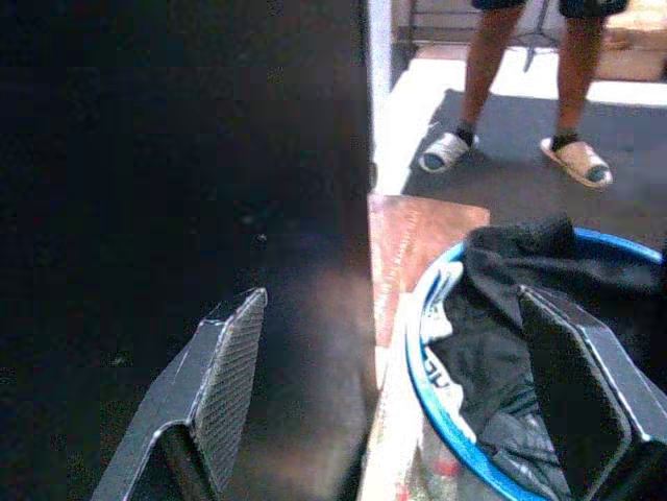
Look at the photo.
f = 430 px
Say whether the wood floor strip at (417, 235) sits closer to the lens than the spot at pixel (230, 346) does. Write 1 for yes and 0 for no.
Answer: 0
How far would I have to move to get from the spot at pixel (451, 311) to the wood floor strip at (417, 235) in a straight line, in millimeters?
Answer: They're about 748 millimeters apart.
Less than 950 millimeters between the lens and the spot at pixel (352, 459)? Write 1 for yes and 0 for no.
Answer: 1
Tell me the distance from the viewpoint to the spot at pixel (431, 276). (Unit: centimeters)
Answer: Around 44.3 centimeters.
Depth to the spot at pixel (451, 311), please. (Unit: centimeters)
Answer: I'd estimate 42.7 centimeters.
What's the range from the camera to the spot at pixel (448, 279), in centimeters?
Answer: Roughly 43.5 centimeters.
